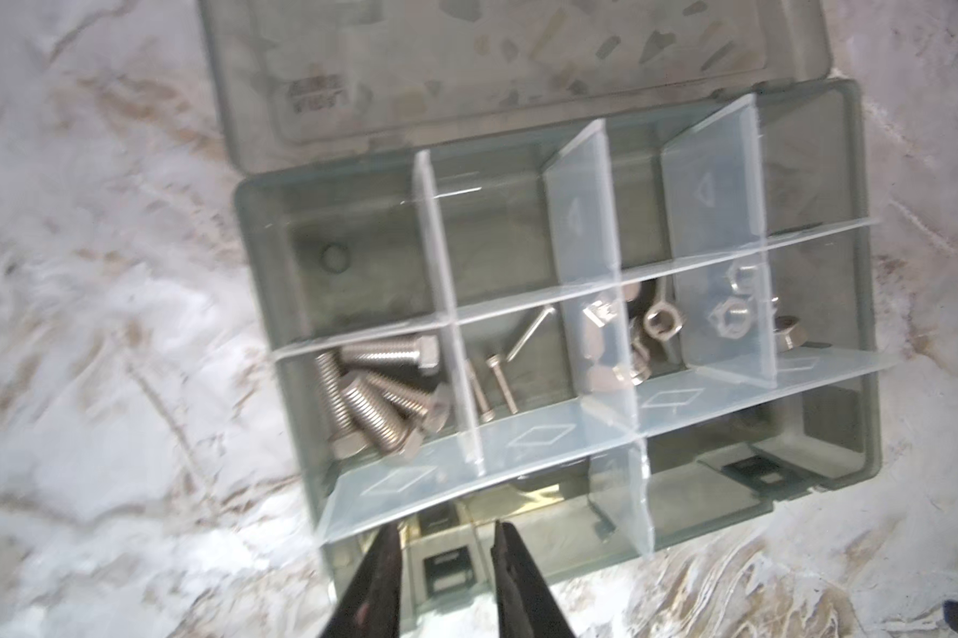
fingertips to the grey organiser box seen at [857, 281] - Right by 21.6 cm; up by 2.8 cm; forward by 11.9 cm
